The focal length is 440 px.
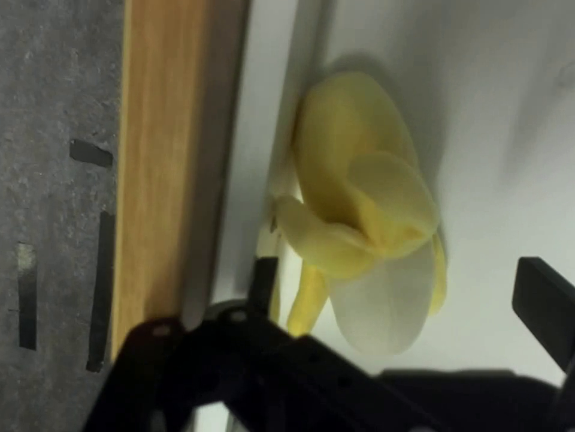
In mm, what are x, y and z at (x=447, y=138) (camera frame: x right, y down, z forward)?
(79, -38, 213)

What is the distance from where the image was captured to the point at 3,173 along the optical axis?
3.602 feet

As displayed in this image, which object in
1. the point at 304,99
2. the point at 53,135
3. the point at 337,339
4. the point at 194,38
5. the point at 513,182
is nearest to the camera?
the point at 194,38

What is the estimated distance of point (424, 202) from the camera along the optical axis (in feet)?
0.574

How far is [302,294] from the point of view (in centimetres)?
21.5

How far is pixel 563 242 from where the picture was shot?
22.5 centimetres

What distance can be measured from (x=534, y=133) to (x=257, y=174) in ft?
0.495

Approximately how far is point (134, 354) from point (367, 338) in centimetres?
11.9

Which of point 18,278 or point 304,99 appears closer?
point 304,99

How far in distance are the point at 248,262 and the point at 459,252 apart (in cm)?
14.1

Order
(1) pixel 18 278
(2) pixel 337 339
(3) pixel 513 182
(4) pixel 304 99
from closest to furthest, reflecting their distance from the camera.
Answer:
(4) pixel 304 99
(3) pixel 513 182
(2) pixel 337 339
(1) pixel 18 278

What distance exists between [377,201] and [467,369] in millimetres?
155

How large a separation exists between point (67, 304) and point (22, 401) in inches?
17.24

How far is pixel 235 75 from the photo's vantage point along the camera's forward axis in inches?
4.72

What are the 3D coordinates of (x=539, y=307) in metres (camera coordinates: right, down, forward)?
(0.081, 0.029, 0.138)

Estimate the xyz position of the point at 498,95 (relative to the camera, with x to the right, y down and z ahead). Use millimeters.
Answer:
(100, -57, 203)

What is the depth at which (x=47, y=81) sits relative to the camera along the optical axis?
39.07 inches

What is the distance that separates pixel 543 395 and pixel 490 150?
0.152 meters

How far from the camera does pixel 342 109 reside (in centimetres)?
17.7

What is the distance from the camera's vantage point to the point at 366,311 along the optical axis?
190 mm

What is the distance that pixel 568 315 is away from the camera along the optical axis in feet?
0.403

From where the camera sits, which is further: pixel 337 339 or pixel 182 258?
pixel 337 339

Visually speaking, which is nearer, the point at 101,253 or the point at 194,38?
the point at 194,38
